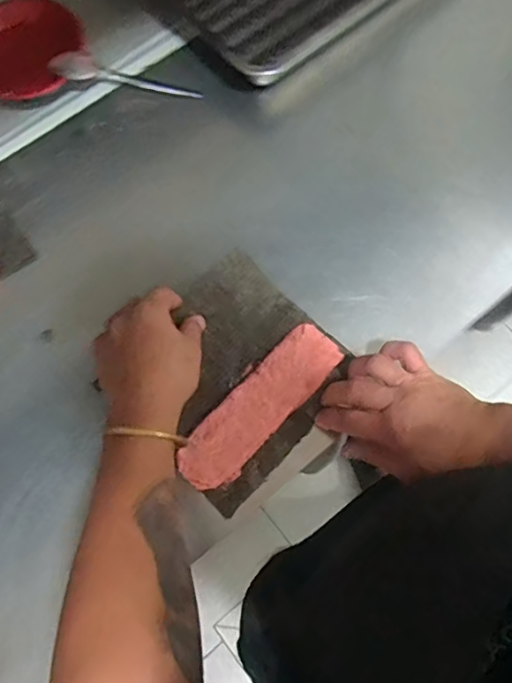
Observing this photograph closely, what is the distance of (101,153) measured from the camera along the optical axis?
24.53 inches

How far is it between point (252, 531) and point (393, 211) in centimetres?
88.0

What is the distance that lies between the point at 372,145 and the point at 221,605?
3.807 feet

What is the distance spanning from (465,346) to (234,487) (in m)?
1.06

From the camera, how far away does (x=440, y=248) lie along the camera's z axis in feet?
4.53

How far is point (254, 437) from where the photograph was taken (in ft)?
1.67

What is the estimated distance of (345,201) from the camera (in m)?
1.38

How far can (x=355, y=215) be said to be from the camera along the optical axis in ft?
4.53

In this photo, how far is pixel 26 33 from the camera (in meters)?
0.60

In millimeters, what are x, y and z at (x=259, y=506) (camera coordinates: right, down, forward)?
(9, 395, 1259)

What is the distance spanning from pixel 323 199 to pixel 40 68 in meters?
0.88

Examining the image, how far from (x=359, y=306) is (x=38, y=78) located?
1.00m

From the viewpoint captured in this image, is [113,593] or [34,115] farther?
[34,115]

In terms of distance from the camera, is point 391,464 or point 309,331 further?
point 309,331

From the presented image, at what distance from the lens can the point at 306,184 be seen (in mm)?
1358

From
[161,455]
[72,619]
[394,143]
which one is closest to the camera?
[72,619]

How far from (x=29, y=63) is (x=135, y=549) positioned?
55.5cm

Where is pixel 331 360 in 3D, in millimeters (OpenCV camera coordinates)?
(76, 19, 529)

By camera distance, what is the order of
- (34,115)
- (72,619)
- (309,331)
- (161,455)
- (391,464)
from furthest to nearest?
(34,115) → (309,331) → (391,464) → (161,455) → (72,619)

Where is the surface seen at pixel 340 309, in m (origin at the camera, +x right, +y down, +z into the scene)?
(0.230, -0.088, 1.441)

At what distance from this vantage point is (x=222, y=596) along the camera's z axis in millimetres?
1203

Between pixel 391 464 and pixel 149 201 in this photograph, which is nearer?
pixel 391 464

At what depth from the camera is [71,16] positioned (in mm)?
601
